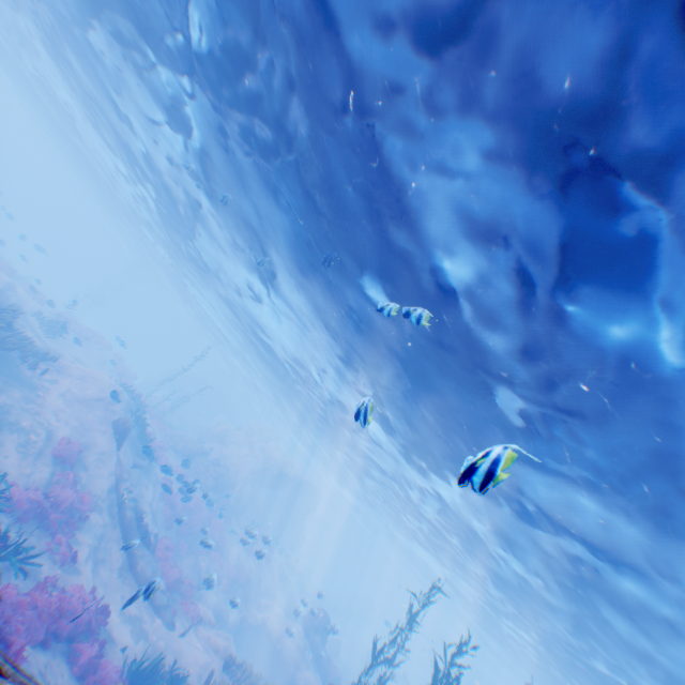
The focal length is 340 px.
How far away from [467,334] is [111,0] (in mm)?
17262

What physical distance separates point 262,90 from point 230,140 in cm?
349

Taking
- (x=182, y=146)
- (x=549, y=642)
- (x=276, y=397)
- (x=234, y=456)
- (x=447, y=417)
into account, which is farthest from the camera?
(x=276, y=397)

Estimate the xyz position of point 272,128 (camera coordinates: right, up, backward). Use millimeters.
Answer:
(-2100, 6395, -10258)

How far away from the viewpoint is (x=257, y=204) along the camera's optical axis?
46.1 ft

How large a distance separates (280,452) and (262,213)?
31.4m

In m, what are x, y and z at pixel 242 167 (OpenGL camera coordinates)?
(-3.81, 6.66, -13.04)

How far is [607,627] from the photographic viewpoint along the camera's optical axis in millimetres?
14633

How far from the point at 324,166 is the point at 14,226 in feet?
291

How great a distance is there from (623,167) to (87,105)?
31.5m

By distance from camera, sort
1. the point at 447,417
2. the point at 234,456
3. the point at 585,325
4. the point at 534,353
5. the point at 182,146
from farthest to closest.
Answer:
the point at 234,456, the point at 182,146, the point at 447,417, the point at 534,353, the point at 585,325

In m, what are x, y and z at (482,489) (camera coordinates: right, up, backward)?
(0.81, -0.85, -1.98)

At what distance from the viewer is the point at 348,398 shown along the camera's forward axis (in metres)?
21.3

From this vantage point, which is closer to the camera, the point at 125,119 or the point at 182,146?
the point at 182,146

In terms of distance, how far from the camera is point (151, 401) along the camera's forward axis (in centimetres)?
3762

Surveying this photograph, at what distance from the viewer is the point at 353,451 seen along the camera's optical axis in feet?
96.8

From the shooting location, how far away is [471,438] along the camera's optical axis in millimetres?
13070

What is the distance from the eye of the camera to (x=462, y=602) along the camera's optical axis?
3612 cm

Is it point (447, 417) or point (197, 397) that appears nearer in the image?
point (447, 417)

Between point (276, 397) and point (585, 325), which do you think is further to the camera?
point (276, 397)

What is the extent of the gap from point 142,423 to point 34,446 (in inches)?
334

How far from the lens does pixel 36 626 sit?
766cm

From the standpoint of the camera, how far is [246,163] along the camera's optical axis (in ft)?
41.4
